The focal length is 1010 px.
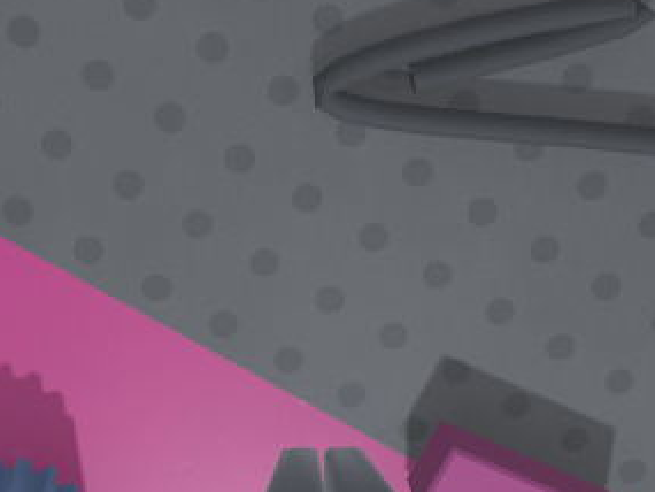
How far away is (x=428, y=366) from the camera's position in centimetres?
26.0

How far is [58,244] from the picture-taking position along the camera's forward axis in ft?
0.777

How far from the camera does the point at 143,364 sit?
251mm

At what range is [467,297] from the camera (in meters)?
0.255
